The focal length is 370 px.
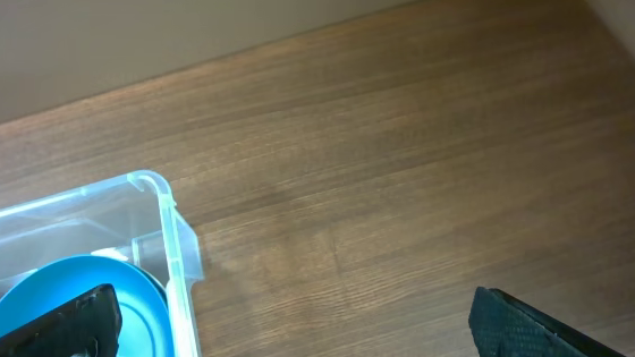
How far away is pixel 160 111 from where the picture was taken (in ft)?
1.628

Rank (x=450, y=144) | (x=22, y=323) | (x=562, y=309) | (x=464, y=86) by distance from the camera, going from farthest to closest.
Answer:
(x=464, y=86), (x=450, y=144), (x=562, y=309), (x=22, y=323)

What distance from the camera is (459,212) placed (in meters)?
0.444

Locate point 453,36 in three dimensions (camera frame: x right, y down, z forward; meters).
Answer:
(0.198, -0.207, 0.537)

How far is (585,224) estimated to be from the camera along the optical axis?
0.438 meters

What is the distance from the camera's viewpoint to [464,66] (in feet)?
1.703

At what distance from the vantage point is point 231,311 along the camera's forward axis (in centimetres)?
40.7

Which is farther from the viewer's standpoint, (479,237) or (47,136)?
(47,136)

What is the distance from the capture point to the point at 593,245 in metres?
0.430

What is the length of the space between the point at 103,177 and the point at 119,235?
4.26 inches

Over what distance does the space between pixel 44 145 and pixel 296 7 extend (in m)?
0.390

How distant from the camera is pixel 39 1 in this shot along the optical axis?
36.3cm

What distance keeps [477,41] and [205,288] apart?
1.633 feet

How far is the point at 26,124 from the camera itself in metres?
0.491

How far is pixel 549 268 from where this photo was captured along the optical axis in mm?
421

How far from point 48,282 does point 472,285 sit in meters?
0.444

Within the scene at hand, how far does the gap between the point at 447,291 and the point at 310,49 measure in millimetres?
368

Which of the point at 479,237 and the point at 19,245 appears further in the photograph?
the point at 479,237

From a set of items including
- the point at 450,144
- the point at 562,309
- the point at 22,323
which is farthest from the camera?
the point at 450,144

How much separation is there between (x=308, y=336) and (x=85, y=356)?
13.62 inches

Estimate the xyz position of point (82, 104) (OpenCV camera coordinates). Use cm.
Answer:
(-33.1, -10.4, 50.0)

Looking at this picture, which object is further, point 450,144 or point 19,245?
point 450,144

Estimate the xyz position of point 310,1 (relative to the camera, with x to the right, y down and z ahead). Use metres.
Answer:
(-0.010, -0.241, 0.494)
